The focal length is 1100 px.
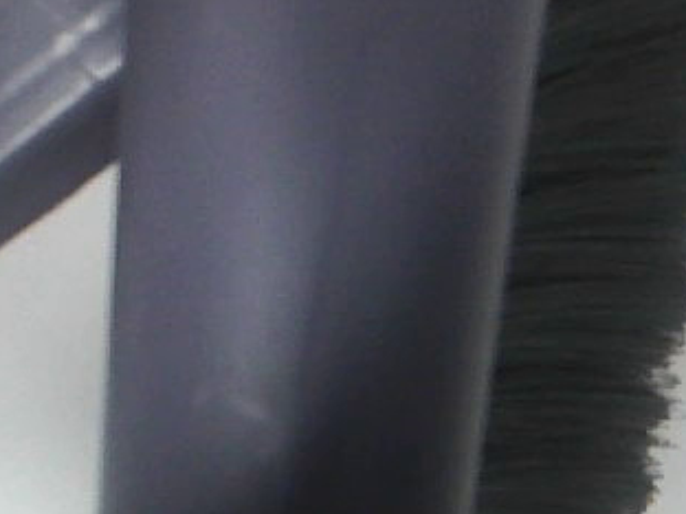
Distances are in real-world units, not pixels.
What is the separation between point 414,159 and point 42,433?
8.8 centimetres

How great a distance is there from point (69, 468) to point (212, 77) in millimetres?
88

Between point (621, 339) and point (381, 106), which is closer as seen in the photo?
point (381, 106)

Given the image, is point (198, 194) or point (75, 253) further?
point (75, 253)

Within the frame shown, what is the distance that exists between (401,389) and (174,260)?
1.9 cm

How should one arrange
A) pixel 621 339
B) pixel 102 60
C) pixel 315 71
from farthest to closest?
pixel 621 339, pixel 102 60, pixel 315 71

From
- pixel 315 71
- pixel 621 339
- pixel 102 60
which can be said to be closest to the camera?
pixel 315 71

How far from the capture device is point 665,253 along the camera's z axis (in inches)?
5.85

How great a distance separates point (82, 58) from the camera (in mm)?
125

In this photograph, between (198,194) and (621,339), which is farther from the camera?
(621,339)

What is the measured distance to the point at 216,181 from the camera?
7.7 centimetres

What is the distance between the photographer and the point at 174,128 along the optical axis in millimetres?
78

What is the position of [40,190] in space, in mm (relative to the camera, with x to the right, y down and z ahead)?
(-37, -8, 133)

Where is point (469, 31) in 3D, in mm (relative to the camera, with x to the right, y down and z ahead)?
(9, -16, 78)

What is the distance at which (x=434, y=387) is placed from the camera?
0.08 m

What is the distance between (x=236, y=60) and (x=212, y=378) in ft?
0.07

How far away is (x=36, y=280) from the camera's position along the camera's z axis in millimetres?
140

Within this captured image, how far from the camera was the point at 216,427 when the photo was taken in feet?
0.25

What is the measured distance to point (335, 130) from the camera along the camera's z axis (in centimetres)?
7.5

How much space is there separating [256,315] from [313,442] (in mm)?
10

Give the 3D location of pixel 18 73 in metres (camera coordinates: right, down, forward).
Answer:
(-0.037, -0.021, 0.125)

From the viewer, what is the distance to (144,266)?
0.08 m

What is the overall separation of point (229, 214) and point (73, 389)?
78 mm
